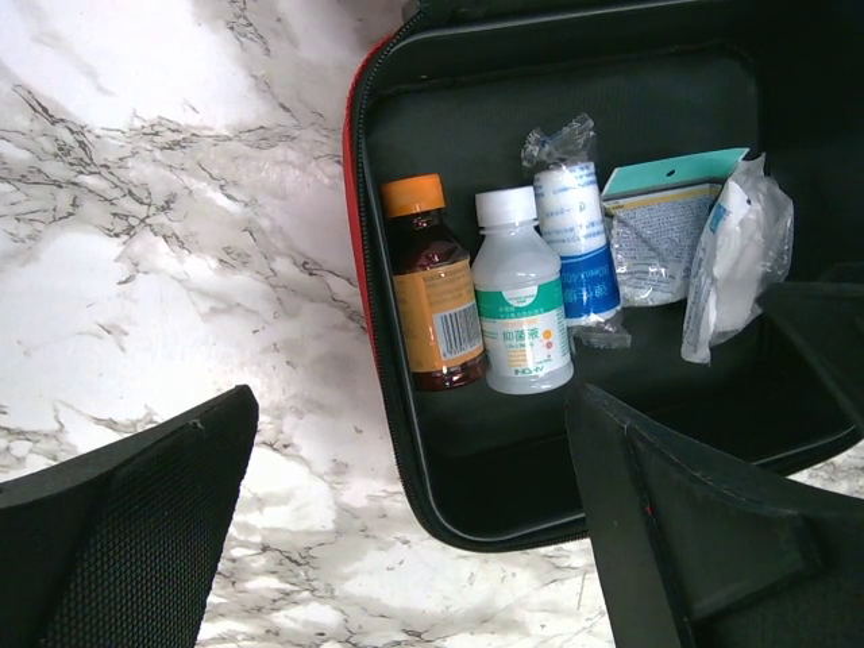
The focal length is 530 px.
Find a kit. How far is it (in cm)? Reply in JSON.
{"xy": [679, 77], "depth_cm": 29.1}
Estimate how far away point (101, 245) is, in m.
0.256
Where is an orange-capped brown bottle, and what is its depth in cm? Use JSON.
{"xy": [439, 317], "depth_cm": 24.6}
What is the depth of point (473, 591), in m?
0.347
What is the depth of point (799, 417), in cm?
29.2
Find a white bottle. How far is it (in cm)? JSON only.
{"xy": [517, 269], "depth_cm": 25.2}
